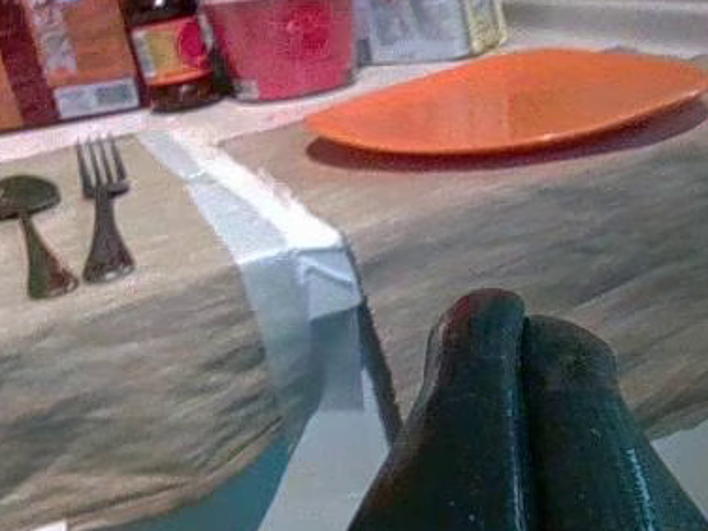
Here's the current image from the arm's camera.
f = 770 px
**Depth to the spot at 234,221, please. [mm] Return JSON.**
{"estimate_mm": 359}

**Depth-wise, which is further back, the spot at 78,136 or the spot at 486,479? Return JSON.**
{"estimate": "spot at 78,136"}

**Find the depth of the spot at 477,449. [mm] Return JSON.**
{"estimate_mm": 65}

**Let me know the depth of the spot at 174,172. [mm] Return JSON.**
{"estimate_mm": 462}

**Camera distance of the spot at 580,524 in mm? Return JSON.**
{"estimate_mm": 58}

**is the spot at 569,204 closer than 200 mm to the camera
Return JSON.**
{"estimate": false}

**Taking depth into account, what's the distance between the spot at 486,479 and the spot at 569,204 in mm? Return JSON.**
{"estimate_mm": 314}

